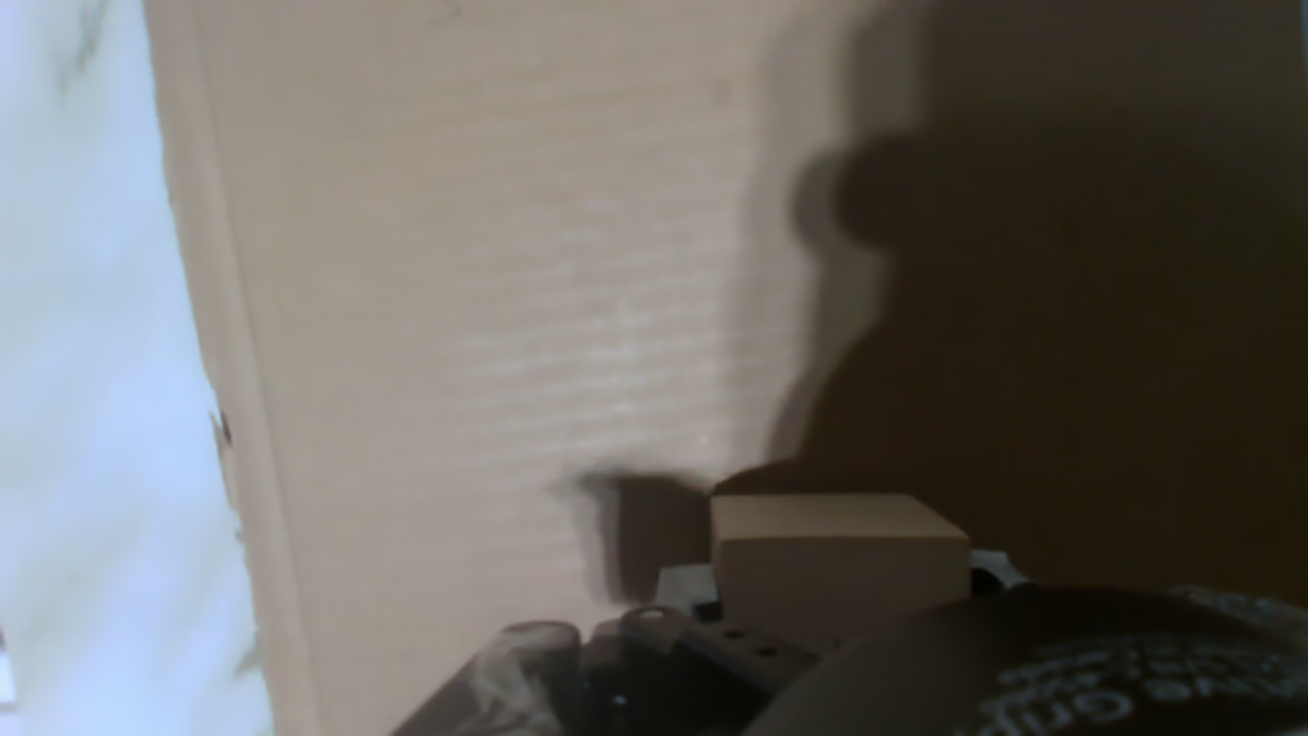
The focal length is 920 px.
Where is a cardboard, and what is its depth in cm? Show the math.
Position in the image: (832, 563)
Endpoints: (716, 574), (969, 574)
Size in pixels = 969 - 716 = 253 px
Physical size ≈ 4.5 cm
Depth = focal length · physical size / size in pixels = 920 · 4.5 / 253 = 16.4 cm
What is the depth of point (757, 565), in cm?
16.8
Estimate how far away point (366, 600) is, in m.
0.249
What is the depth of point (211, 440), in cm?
25.0
